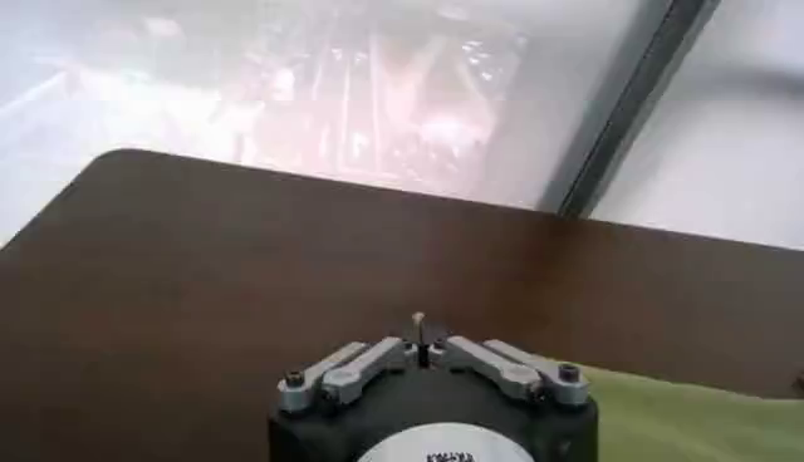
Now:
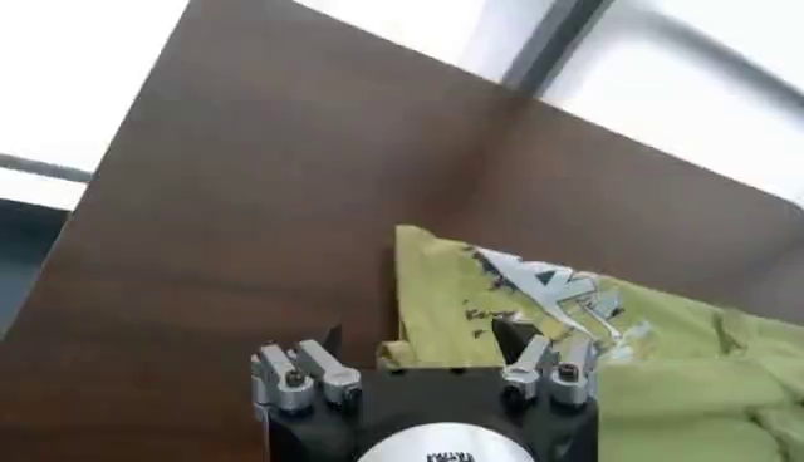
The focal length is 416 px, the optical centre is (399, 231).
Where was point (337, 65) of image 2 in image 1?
[285, 254]
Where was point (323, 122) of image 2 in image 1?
[249, 345]
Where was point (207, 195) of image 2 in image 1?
out of view
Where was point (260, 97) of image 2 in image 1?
[167, 326]
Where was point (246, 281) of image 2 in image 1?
out of view
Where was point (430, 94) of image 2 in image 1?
[406, 267]
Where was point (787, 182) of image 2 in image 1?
out of view
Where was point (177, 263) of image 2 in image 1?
out of view
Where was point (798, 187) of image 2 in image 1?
out of view
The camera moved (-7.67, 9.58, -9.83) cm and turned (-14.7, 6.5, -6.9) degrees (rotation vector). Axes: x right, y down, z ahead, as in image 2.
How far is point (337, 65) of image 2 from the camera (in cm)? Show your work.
Same point in image 1: (285, 254)
Lens distortion: small
Corrected for the turn = (285, 254) rotated by (14.7, -6.5, 6.9) degrees = (233, 127)
Disparity in x = 233 − 337 = -104 px
Pixels from centre = 233 − 399 = -166 px
Depth = (focal length × move right − pixels from centre × move ahead) ÷ disparity = (416 × (-7.67) − (-166) × (-9.83)) ÷ (-104) = (-3190.72 − 1631.78) ÷ (-104) = -4822.5 ÷ (-104) = 46.4 cm
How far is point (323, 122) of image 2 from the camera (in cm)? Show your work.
Same point in image 1: (249, 345)
Lens distortion: small
Corrected for the turn = (249, 345) rotated by (14.7, -6.5, 6.9) degrees = (192, 217)
Disparity in x = 192 − 323 = -131 px
Pixels from centre = 192 − 399 = -207 px
Depth = (focal length × move right − pixels from centre × move ahead) ÷ disparity = (416 × (-7.67) − (-207) × (-9.83)) ÷ (-131) = (-3190.72 − 2034.81) ÷ (-131) = -5225.53 ÷ (-131) = 39.9 cm
